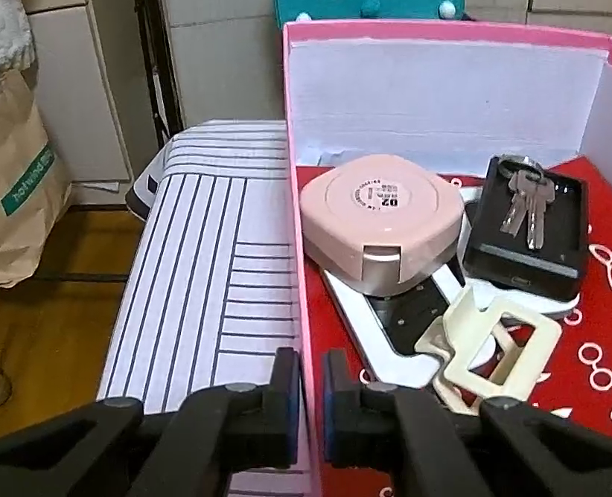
**Question:** How far is the spot at pixel (519, 363) to the spot at pixel (217, 341)? Measure in centimetres. Return JSON.
**Answer:** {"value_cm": 14.1}

**Question:** What's the depth to the spot at pixel (519, 363)? Measure in centimetres. Return JSON.
**Answer:** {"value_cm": 20.5}

**Question:** Please report the distance between the lens and the spot at pixel (578, 67). Measure in centimetres. Return JSON.
**Answer:** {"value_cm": 29.7}

**Question:** How much distance separates the camera from the spot at pixel (229, 403)? Measure in centimetres. Return JSON.
**Answer:** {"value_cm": 10.2}

**Question:** What is the distance between the camera and the spot at pixel (33, 408)? Measure in centimetres. Return JSON.
**Answer:** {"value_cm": 94.3}

**Question:** Tell me the distance between the camera and the spot at pixel (116, 14). Measure in centimetres. Return JSON.
**Answer:** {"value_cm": 106.4}

**Question:** Estimate depth: the spot at pixel (217, 341). Measure in centimetres. Return JSON.
**Answer:** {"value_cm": 26.6}

**Question:** Find the distance between the spot at pixel (120, 239) and the spot at pixel (229, 403). Measure in centimetres. Return JSON.
**Answer:** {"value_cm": 121.3}

